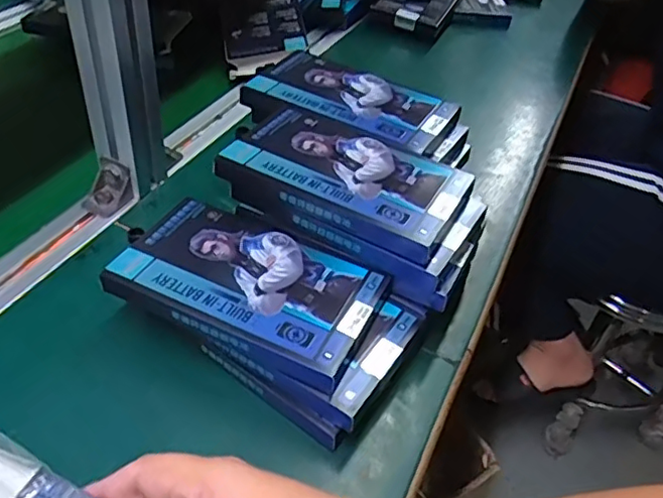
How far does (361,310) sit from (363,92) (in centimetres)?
22.2

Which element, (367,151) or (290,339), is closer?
(290,339)

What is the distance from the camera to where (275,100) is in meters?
0.502

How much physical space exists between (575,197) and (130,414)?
32.13 inches

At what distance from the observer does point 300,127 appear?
0.469 meters

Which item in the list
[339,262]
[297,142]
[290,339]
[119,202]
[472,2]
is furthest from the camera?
[472,2]

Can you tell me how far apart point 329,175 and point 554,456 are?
97.7 centimetres

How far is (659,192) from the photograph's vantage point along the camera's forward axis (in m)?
0.883

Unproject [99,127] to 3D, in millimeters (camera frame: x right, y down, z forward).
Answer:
(-186, -97, 486)

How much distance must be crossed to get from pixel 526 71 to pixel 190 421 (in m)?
0.656

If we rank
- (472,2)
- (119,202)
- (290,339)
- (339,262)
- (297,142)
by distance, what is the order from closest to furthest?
1. (290,339)
2. (339,262)
3. (297,142)
4. (119,202)
5. (472,2)

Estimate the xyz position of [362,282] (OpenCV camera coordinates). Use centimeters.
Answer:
(2.0, 2.2, 40.0)

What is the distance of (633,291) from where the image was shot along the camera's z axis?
1.030 meters

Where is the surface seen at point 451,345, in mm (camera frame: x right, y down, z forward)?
(86, 69, 436)

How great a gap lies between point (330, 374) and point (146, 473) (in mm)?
119

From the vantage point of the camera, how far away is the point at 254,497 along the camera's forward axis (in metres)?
0.237

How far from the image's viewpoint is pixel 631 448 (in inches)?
47.41

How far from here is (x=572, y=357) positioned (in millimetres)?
1120

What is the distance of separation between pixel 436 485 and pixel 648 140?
73.8 centimetres

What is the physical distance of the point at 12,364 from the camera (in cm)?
39.8

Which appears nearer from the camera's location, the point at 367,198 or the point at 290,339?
the point at 290,339

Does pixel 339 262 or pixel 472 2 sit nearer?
pixel 339 262

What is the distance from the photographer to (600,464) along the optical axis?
1.183 metres
